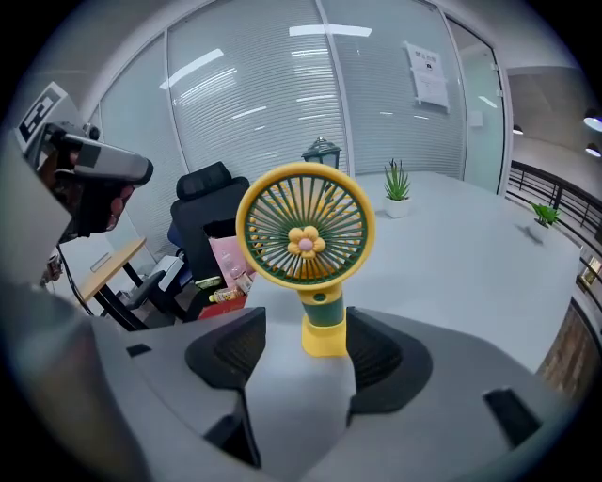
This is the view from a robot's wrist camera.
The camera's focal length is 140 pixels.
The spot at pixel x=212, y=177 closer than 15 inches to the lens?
No.
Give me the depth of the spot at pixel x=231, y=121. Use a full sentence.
Along the camera's viewing axis, the spot at pixel x=231, y=121 is 25.8 inches out.
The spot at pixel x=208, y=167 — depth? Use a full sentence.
The image puts the spot at pixel x=208, y=167 at a depth of 29.0 inches.
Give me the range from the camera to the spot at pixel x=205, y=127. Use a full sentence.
The camera is separated from the spot at pixel x=205, y=127 by 25.6 inches.
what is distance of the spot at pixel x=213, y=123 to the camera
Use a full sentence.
Relative to the camera, the spot at pixel x=213, y=123 sits at a depth of 25.5 inches.
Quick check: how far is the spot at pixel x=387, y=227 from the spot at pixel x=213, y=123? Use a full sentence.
distance from the spot at pixel x=387, y=227 to the spot at pixel x=213, y=123 is roughly 42.3 inches
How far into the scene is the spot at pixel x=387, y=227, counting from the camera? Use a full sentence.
In camera coordinates, the spot at pixel x=387, y=227 has a depth of 11.0 inches.
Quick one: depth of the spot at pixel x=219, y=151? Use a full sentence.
The camera sees the spot at pixel x=219, y=151 at a depth of 29.1 inches.
